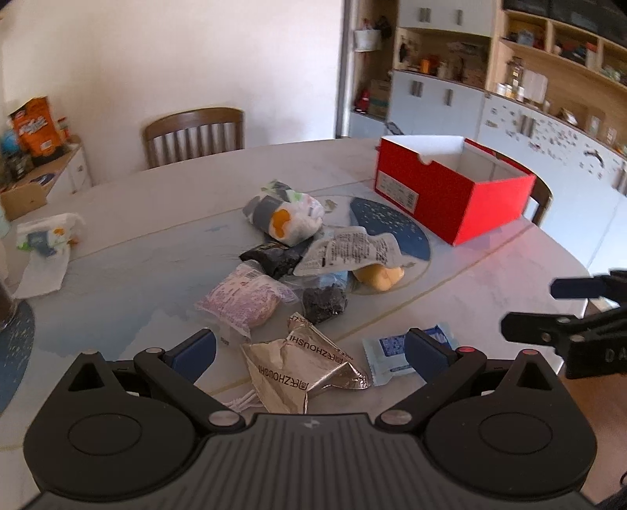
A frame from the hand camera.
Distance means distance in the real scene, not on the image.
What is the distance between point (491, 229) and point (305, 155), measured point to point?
~42.5 centimetres.

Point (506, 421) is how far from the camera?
~4.9 centimetres.

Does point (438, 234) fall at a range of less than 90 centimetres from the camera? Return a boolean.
True

